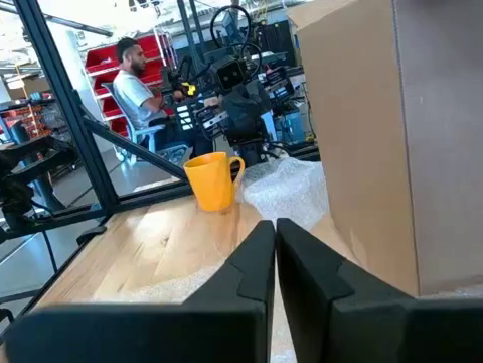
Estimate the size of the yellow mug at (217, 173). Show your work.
Actual size ≈ 11.2 cm
Edges: (209, 153), (230, 205)
Size in the image = √((230 - 209)² + (205 - 153)²) = 56 px
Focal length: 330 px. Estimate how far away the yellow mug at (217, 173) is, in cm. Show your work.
Distance from the camera = focal length · actual size / size in the image = 330 · 11.2 / 56 = 66.0 cm
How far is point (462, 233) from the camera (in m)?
0.21
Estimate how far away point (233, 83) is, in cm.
58.3
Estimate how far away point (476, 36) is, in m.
0.17
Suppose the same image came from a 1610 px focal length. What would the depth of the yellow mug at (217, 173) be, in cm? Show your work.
Distance from the camera = focal length · actual size / size in the image = 1610 · 11.2 / 56 = 322.0 cm
